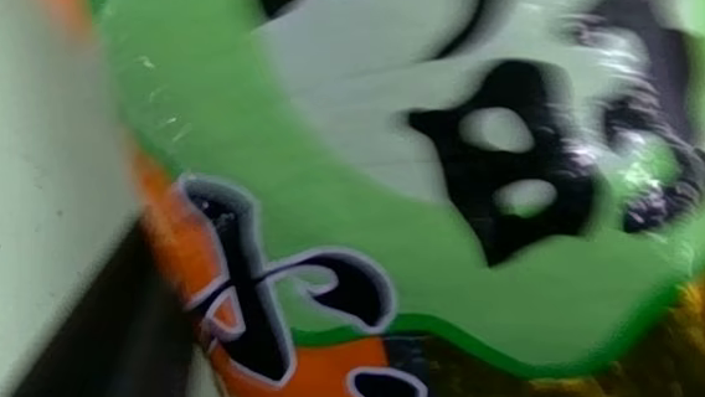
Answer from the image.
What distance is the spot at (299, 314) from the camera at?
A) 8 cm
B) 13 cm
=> A
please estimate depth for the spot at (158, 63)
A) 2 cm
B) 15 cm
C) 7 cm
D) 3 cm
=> C
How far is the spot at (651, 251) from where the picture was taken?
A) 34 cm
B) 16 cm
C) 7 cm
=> C
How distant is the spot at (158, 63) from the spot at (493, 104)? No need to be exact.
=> 3 cm
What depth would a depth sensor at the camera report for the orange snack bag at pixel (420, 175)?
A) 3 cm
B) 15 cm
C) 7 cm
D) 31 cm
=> C
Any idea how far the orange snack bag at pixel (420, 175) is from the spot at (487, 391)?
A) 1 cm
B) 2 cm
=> B
